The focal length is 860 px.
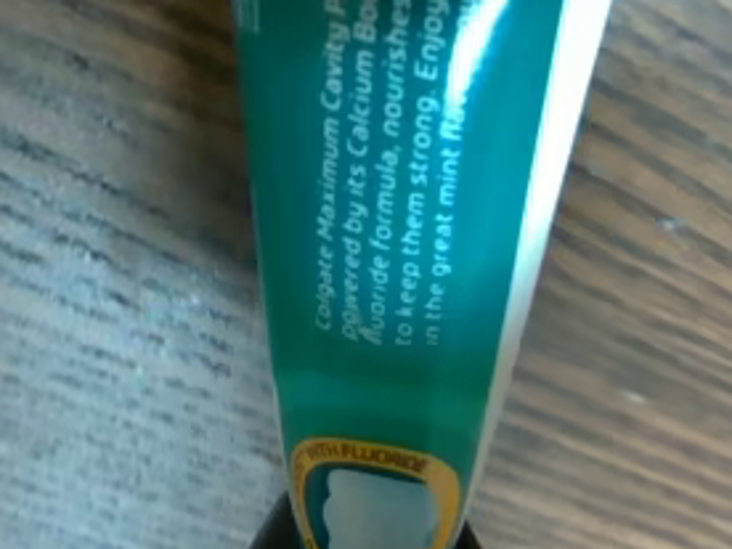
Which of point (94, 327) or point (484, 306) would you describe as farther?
point (94, 327)

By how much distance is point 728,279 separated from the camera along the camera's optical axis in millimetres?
85

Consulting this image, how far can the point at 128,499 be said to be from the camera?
0.10 metres

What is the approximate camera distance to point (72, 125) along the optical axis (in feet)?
0.24

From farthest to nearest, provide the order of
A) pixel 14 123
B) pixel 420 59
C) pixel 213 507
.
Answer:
pixel 213 507 > pixel 14 123 > pixel 420 59

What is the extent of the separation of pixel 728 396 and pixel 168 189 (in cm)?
6.3

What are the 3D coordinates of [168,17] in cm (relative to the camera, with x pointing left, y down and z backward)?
(1.6, -2.1, -6.8)

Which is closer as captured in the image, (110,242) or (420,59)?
(420,59)

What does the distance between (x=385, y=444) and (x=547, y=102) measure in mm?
27

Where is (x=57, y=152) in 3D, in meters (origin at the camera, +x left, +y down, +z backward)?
(0.027, -0.011, -0.075)

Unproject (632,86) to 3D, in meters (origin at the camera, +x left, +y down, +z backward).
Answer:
(-0.023, -0.016, -0.072)

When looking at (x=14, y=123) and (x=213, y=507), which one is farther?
(x=213, y=507)

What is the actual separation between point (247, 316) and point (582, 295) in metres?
0.03

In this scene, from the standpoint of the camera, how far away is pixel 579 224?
0.08 m

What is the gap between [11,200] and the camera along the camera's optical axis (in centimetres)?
7.8

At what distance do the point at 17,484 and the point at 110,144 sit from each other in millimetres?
48

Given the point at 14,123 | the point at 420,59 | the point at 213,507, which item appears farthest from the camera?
the point at 213,507

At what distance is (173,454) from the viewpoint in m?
0.10

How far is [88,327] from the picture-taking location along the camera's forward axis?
0.286 feet

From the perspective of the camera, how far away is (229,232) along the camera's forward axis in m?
0.08

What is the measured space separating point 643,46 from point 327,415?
39 millimetres

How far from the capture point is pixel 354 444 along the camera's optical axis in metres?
0.07

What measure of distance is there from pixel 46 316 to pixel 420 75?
5.1 centimetres
